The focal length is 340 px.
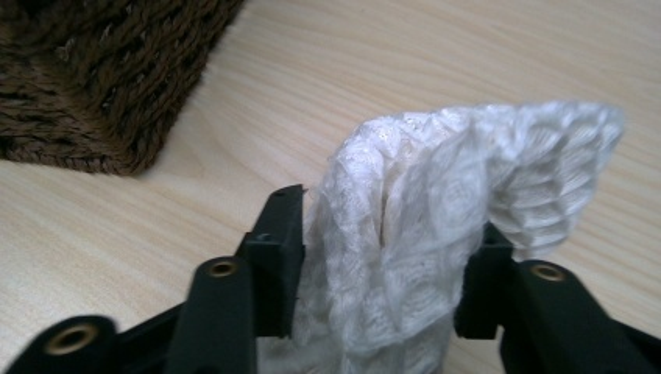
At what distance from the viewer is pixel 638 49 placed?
229 mm

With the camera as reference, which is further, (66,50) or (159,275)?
(159,275)

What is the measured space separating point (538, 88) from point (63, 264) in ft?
0.83

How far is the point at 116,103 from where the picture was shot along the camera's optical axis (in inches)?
4.74

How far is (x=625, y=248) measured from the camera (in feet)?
0.50

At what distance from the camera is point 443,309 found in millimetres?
68

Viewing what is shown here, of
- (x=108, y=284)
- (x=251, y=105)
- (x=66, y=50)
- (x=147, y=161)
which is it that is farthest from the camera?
(x=251, y=105)

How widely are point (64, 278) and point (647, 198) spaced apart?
0.856 feet

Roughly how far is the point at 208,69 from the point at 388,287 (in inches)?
6.32

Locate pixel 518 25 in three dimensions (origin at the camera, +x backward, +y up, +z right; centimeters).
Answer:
(-22.9, 11.0, 12.8)

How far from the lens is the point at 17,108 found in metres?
0.11

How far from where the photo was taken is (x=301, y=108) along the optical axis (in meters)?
0.17

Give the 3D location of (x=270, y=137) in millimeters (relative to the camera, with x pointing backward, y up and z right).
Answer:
(-163, 24, -29)

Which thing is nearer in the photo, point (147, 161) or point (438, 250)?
point (438, 250)

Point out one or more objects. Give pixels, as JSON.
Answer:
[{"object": "net", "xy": [468, 164]}]

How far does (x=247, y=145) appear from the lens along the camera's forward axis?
16.0 cm

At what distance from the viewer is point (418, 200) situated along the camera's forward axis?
0.232 ft

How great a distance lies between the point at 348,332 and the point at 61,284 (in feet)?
0.38
